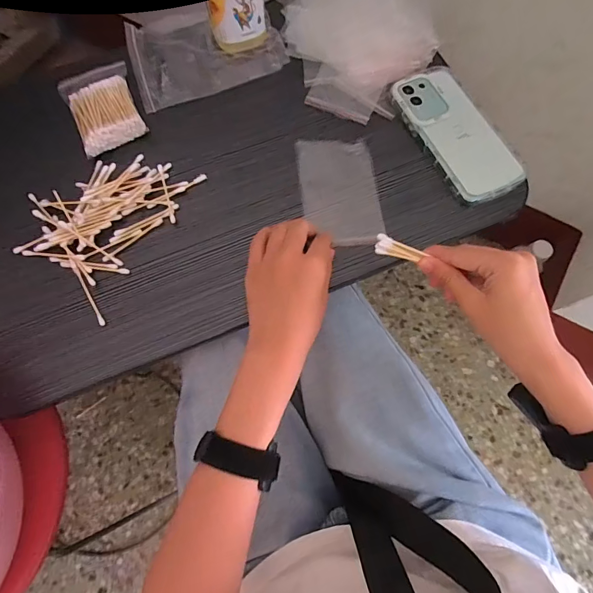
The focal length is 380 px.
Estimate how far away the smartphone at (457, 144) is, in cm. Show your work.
Edge pixels: (413, 74), (502, 195)
True size parallel to the image plane ~ 16.2 cm
Apparent size = sqrt((502 - 413)**2 + (195 - 74)**2) = 150 px
Depth = focal length * true size / apparent size = 380 * 16.2 / 150 = 41.0 cm
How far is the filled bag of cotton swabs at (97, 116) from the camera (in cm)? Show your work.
Edge pixels: (88, 71), (120, 146)
True size parallel to the image plane ~ 9.1 cm
Apparent size = sqrt((120 - 88)**2 + (146 - 71)**2) = 82 px
Depth = focal length * true size / apparent size = 380 * 9.1 / 82 = 42.2 cm
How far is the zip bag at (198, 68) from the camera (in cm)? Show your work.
Edge pixels: (132, 71), (276, 30)
True size parallel to the image plane ~ 18.1 cm
Apparent size = sqrt((276 - 132)**2 + (71 - 30)**2) = 150 px
Depth = focal length * true size / apparent size = 380 * 18.1 / 150 = 45.9 cm
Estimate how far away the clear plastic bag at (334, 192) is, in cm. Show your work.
Edge pixels: (340, 141), (340, 246)
True size parallel to the image plane ~ 11.0 cm
Apparent size = 246 - 141 = 105 px
Depth = focal length * true size / apparent size = 380 * 11.0 / 105 = 39.8 cm
